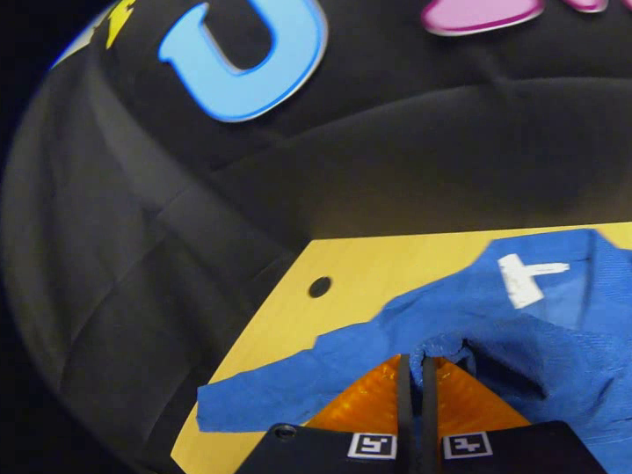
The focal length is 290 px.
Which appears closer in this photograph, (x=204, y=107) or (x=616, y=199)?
(x=616, y=199)

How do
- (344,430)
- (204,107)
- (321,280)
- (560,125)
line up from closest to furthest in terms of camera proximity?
(344,430)
(560,125)
(204,107)
(321,280)

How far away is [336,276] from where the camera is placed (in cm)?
52.0

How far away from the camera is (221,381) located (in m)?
0.463

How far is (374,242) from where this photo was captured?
1.739 ft

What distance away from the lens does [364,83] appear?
29.4cm

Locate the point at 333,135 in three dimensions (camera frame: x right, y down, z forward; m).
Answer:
(0.017, -0.163, 0.382)

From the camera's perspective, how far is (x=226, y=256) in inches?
30.08

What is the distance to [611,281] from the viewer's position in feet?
0.561

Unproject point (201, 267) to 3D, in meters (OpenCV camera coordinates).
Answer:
(-0.334, 0.093, 0.754)

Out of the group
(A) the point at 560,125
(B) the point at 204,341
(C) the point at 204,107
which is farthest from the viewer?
(B) the point at 204,341

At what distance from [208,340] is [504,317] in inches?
40.61

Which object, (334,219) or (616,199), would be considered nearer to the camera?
(616,199)

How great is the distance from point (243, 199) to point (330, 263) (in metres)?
0.264

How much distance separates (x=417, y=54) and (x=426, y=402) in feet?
1.099

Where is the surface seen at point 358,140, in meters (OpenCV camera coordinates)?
(0.052, -0.153, 0.370)

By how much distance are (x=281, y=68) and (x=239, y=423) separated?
592 mm

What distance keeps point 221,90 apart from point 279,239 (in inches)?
17.32

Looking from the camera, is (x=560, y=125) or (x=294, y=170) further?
(x=294, y=170)

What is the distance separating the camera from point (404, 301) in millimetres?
367

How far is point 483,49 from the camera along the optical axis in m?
0.184

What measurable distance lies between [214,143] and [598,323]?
674 mm

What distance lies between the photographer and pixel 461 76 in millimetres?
224
